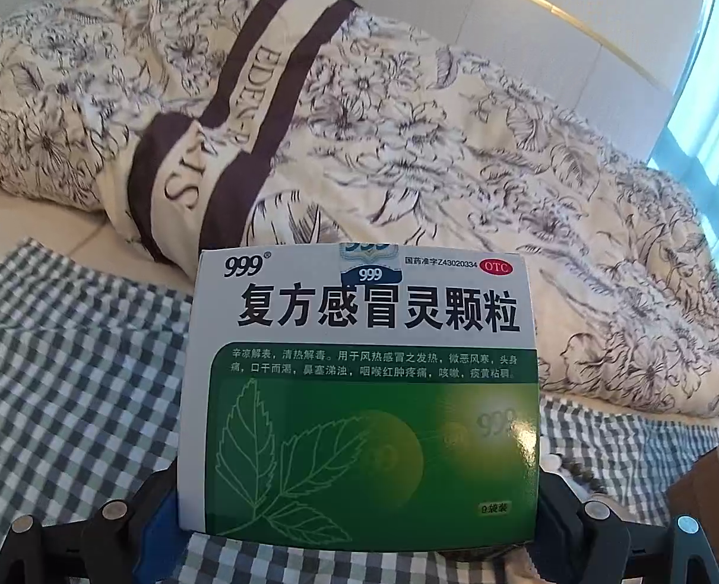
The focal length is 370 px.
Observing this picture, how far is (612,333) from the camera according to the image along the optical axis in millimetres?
315

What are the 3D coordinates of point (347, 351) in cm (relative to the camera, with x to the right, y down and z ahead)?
(-0.3, 1.4, 8.5)

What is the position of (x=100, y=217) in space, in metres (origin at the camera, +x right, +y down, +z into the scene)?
(-0.315, -0.102, 0.363)

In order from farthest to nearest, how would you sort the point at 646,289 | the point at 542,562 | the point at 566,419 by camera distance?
the point at 646,289, the point at 566,419, the point at 542,562

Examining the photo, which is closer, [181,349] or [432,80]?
[181,349]

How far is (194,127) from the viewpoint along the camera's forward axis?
0.29m

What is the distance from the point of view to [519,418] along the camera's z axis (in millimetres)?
78

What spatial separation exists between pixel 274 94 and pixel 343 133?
115mm

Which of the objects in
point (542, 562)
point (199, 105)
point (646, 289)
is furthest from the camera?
point (199, 105)

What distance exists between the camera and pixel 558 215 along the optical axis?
0.43 m

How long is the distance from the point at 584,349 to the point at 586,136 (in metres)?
0.43

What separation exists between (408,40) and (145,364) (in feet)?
1.95

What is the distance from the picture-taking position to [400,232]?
32.2 cm

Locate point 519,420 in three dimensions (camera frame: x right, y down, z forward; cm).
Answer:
(3.9, 3.0, 7.8)

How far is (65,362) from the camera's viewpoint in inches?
7.97

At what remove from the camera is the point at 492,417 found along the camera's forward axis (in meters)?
0.08

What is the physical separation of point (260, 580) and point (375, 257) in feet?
0.60

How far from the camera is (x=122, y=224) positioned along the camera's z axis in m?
0.28

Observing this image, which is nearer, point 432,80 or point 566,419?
point 566,419

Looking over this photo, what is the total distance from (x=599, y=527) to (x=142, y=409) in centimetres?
25.3

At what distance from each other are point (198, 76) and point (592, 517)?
0.60 meters

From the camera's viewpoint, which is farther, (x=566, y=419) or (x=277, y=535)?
(x=566, y=419)

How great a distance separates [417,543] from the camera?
0.07m
